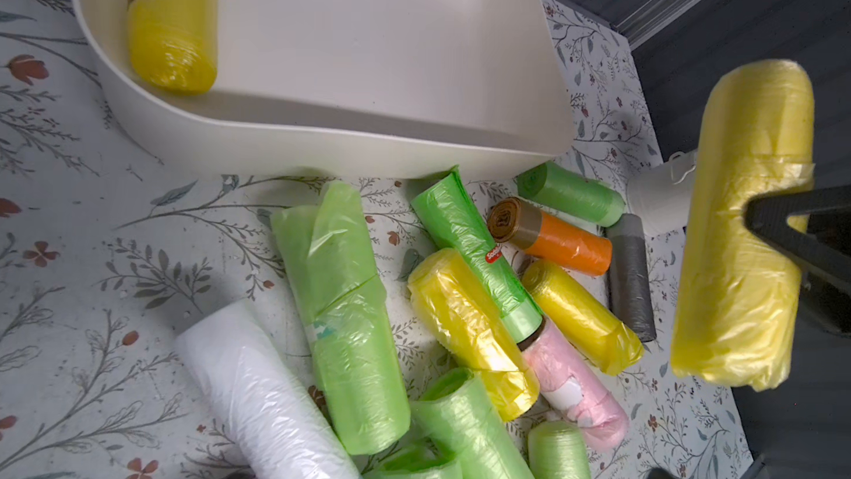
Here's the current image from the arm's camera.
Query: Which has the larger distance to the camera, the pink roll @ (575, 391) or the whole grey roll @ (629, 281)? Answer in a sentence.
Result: Of the two, the pink roll @ (575, 391) and the whole grey roll @ (629, 281), the farther is the whole grey roll.
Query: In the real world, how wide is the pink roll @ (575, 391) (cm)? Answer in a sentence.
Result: The pink roll @ (575, 391) measures 4.6 cm across.
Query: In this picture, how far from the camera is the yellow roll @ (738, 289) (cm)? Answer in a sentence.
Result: The yellow roll @ (738, 289) appears at a camera distance of 18.8 cm.
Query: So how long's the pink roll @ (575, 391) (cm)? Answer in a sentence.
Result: The longest side of the pink roll @ (575, 391) is approximately 12.3 cm.
